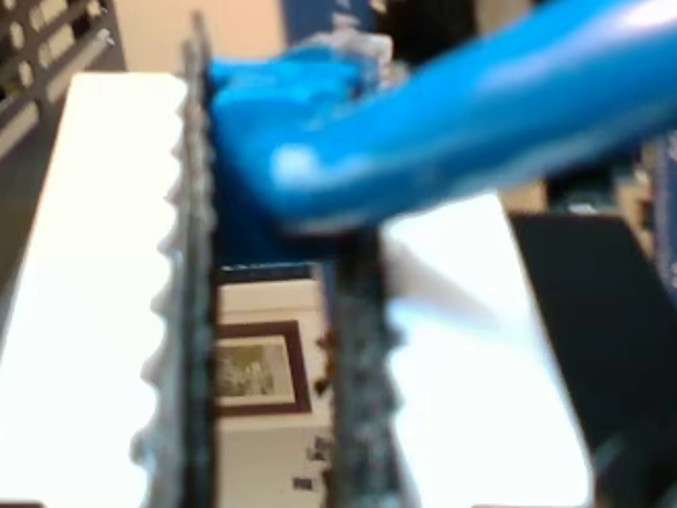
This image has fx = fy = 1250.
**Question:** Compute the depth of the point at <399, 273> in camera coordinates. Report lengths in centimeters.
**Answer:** The camera is 8.8 cm from the point at <399, 273>.

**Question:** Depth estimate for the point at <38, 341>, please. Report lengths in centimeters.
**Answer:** Roughly 8.1 cm from the viewpoint.

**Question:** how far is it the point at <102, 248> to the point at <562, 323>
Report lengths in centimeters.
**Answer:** Just about 3.2 cm.

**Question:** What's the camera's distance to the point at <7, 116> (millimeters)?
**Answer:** Roughly 450 mm.

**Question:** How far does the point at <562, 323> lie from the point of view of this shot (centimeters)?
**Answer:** The depth is 8.5 cm.

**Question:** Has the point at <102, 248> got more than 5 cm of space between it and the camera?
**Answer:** yep

